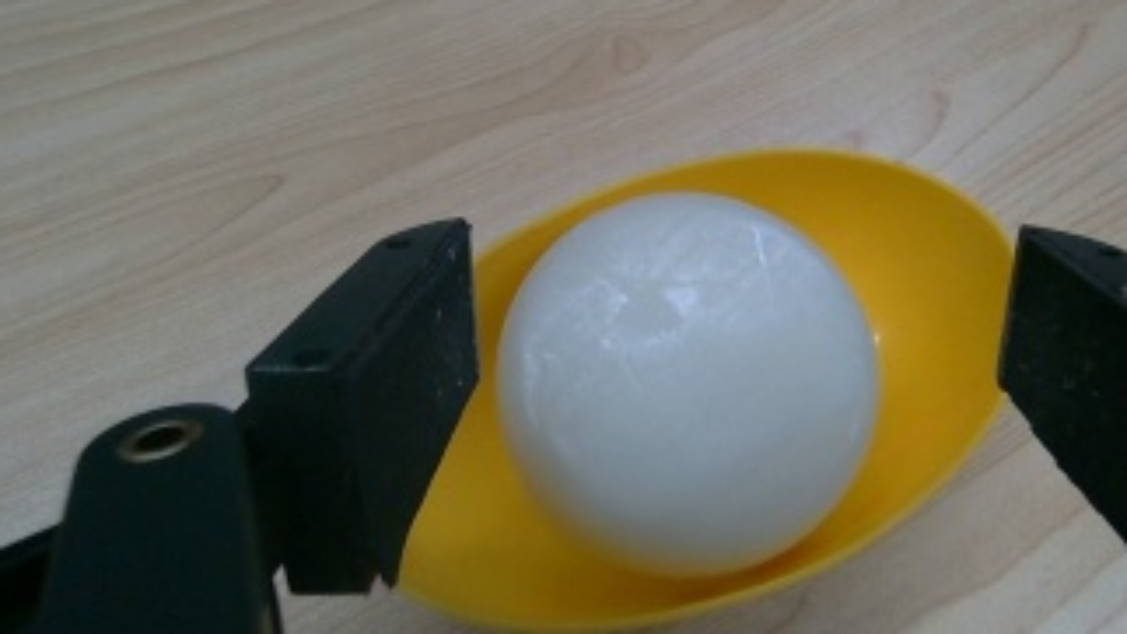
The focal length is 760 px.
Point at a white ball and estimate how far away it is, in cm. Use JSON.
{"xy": [687, 387], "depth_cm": 11.9}
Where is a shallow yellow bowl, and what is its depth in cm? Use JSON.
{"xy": [929, 236], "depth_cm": 15.3}
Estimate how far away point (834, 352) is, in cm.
12.4
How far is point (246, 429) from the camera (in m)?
0.066
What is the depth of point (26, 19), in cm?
22.3
